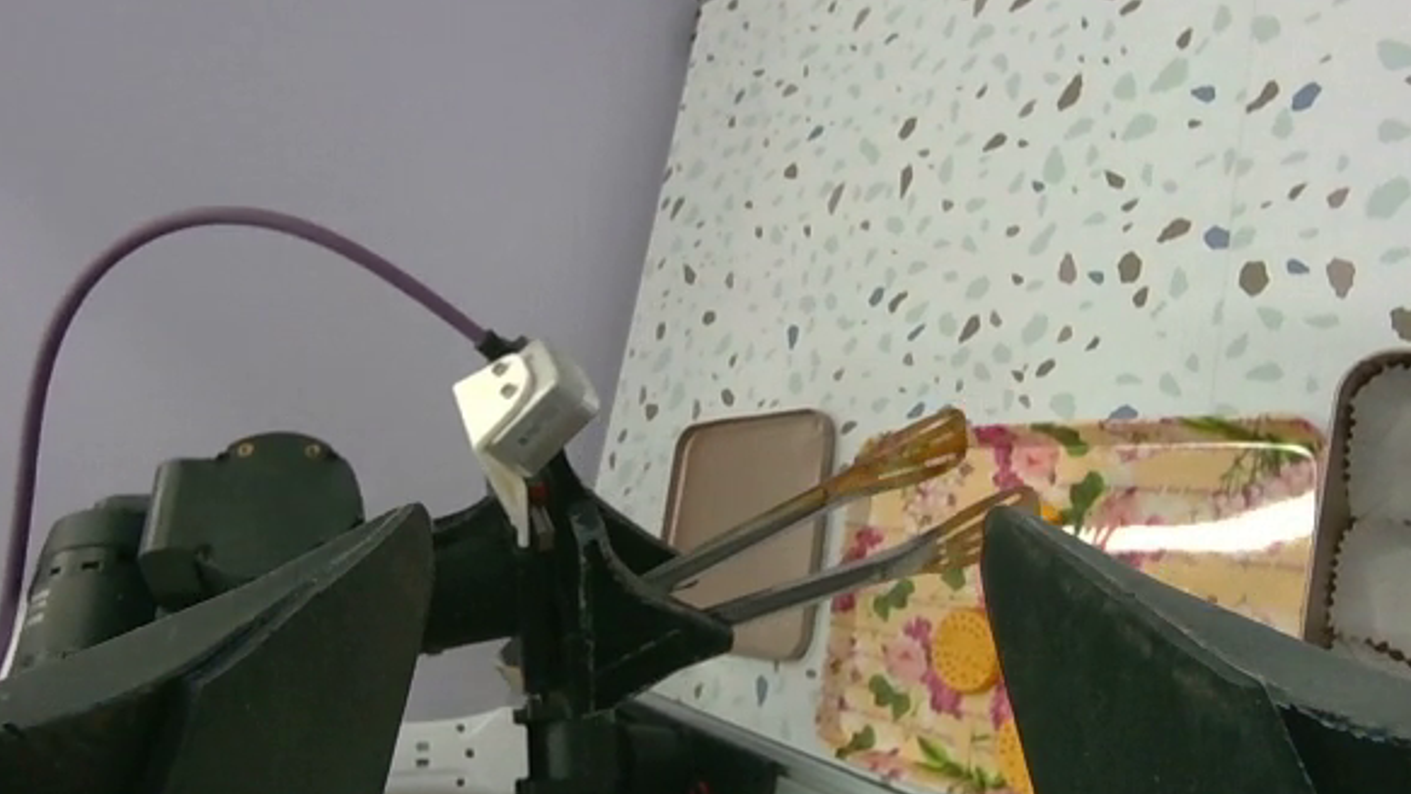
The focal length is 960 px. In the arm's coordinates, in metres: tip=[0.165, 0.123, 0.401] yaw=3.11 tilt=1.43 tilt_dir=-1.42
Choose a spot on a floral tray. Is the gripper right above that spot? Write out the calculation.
Floral tray: at (1196, 502)
Going straight down, the gripper lands: right of the image
Error right in the image ≈ -0.085 m
Error up in the image ≈ 0.124 m
Image right, in the arm's axes = (cos(yaw), sin(yaw)) = (cos(3.11), sin(3.11)) = (-1.000, 0.032)
Image up, in the arm's axes = (-sin(yaw), cos(yaw)) = (-0.032, -1.000)
Move = error right · image right + error up · image up = -0.085 · (-1.000, 0.032) + 0.124 · (-0.032, -1.000) = (0.081, -0.127) m
Target = tip + move = (0.165, 0.123) + (0.081, -0.127) = (0.246, -0.004) m
Distance to move = √(0.081² + (-0.127)²) = 0.151 m
Lined up (within 0.02 m)? 0.151 ≥ 0.02, so no
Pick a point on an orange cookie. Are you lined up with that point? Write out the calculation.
Orange cookie: at (962, 642)
Going straight down, the gripper lands: right of the image
Error right in the image ≈ -0.229 m
Error up in the image ≈ 0.078 m
Image right, in the arm's axes = (cos(yaw), sin(yaw)) = (cos(3.11), sin(3.11)) = (-1.000, 0.032)
Image up, in the arm's axes = (-sin(yaw), cos(yaw)) = (-0.032, -1.000)
Move = error right · image right + error up · image up = -0.229 · (-1.000, 0.032) + 0.078 · (-0.032, -1.000) = (0.227, -0.085) m
Target = tip + move = (0.165, 0.123) + (0.227, -0.085) = (0.392, 0.038) m
Distance to move = √(0.227² + (-0.085)²) = 0.242 m
Lined up (within 0.02 m)? 0.242 ≥ 0.02, so no
